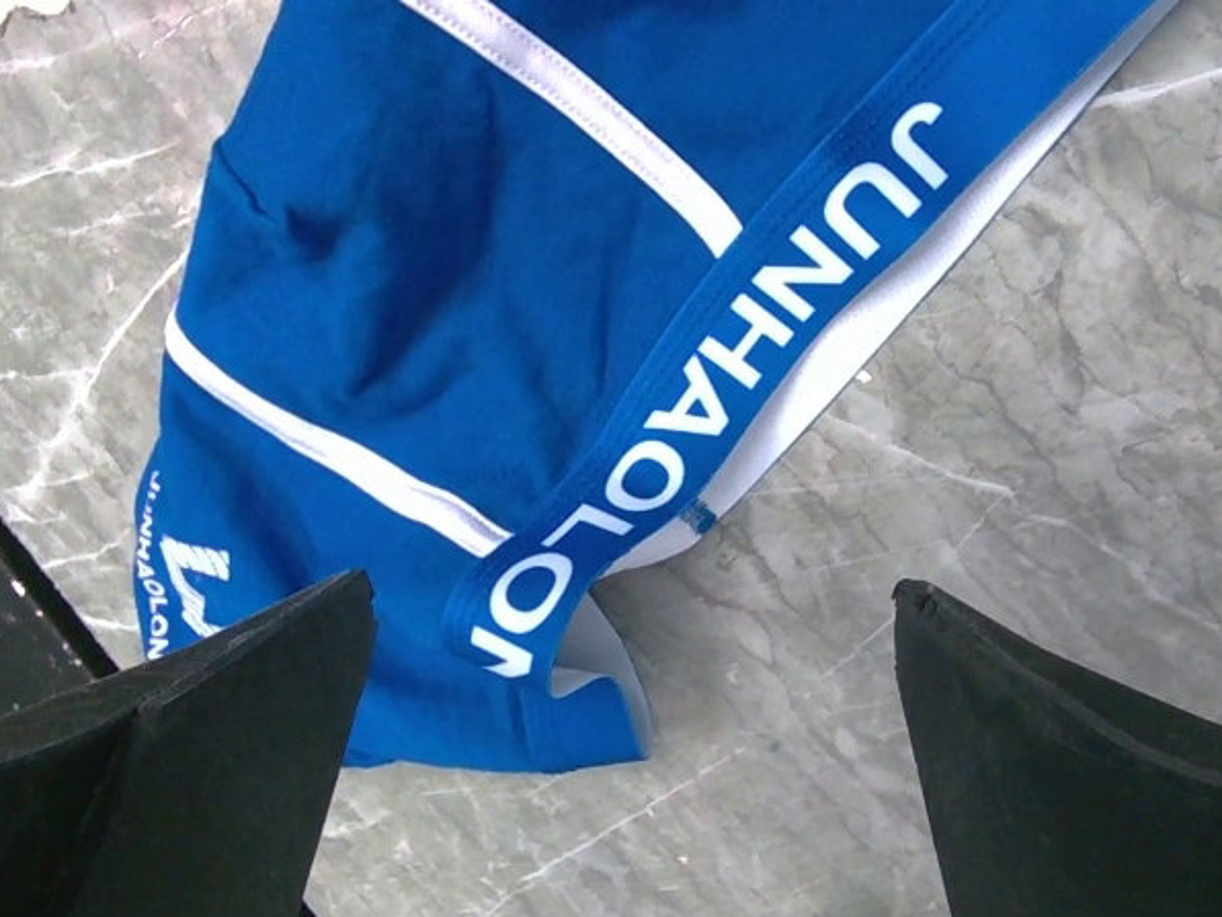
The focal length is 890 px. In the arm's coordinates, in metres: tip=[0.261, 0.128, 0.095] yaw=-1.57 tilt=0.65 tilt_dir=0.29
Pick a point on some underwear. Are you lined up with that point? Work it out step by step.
Underwear: pixel (587, 220)
Spot straight below the gripper: (696, 500)
Gap right in the picture ≈ -0.027 m
Gap up in the picture ≈ 0.064 m
Picture right, in the arm's axes = (cos(yaw), sin(yaw)) = (cos(-1.57), sin(-1.57)) = (0.001, -1.000)
Picture up, in the arm's axes = (-sin(yaw), cos(yaw)) = (1.000, 0.001)
Move = gap right × picture right + gap up × picture up = -0.027 × (0.001, -1.000) + 0.064 × (1.000, 0.001) = (0.064, 0.027) m
New position = tip + move = (0.261, 0.128) + (0.064, 0.027) = (0.325, 0.155) m
Length of the move = √(0.064² + 0.027²) = 0.069 m
Lined up (within 0.02 m)? 0.069 ≥ 0.02, so no
